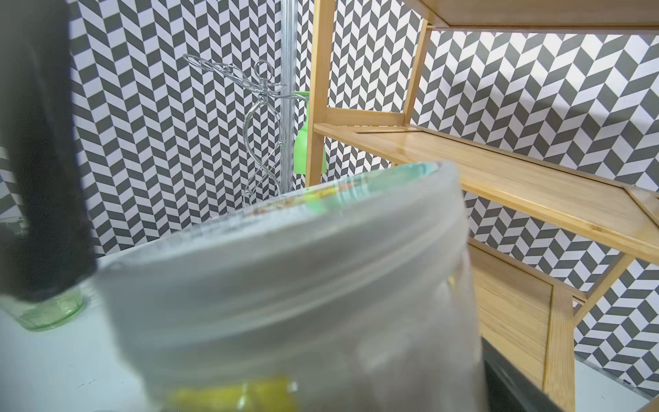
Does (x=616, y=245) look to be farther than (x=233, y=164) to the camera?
No

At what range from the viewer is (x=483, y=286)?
0.302 meters

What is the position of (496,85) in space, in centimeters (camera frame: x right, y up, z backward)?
(28.1, 22.5, -42.9)

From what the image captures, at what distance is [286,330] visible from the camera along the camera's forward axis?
0.218ft

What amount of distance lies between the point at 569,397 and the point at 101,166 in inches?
30.83

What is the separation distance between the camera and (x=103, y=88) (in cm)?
43.7

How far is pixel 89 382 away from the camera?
0.953 feet

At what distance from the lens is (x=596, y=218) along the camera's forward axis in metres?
0.146

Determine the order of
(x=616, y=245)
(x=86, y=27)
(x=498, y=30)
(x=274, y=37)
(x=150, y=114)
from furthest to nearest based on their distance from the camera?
(x=274, y=37), (x=150, y=114), (x=86, y=27), (x=498, y=30), (x=616, y=245)

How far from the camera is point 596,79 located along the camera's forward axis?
1.174ft

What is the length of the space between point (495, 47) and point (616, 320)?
1.635ft

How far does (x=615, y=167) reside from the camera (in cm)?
36.4

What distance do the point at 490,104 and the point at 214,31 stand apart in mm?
624

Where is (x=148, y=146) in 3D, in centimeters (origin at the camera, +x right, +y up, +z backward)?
(-44.9, 14.6, -52.3)

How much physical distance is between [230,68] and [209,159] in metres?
0.227

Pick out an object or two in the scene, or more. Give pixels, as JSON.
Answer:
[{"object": "bamboo shelf", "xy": [518, 186]}]

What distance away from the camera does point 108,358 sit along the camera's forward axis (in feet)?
1.035

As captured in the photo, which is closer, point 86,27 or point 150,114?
point 86,27
